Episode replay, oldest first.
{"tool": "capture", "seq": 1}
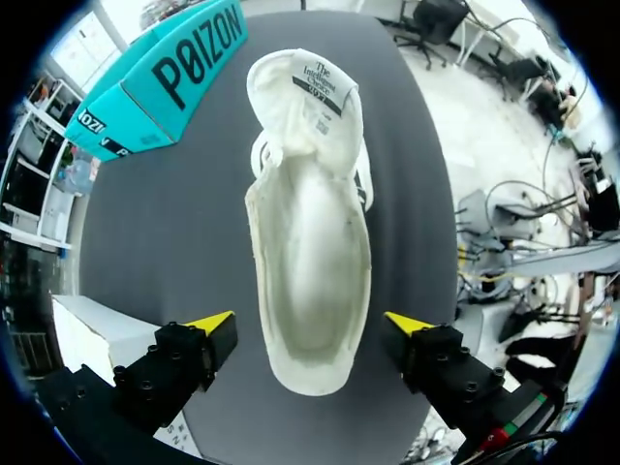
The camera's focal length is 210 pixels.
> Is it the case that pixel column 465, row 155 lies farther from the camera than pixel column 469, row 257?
Yep
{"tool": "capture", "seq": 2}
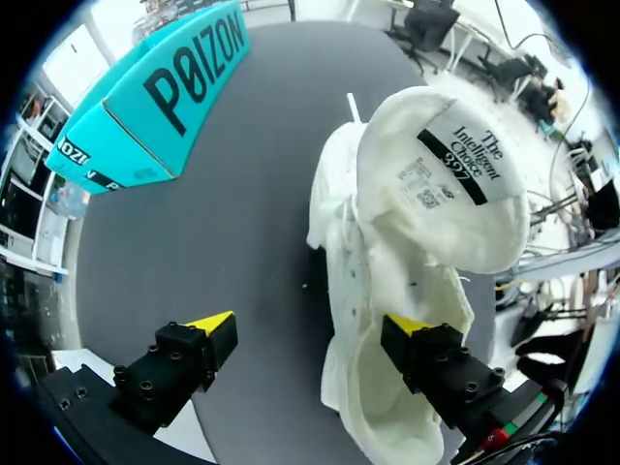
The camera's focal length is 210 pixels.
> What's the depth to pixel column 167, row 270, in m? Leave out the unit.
0.192
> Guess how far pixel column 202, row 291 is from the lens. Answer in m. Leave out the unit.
0.186
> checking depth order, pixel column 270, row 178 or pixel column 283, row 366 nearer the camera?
pixel column 283, row 366
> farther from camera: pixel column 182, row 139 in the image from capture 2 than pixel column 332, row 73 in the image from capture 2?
Nope
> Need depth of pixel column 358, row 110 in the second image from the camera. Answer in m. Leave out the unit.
0.240
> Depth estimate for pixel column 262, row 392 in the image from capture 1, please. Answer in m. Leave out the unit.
0.190
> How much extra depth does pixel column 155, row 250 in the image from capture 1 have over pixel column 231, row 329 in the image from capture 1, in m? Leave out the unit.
0.118
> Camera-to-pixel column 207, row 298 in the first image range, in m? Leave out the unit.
0.211
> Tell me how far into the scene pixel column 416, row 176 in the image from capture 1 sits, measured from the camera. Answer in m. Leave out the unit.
0.230
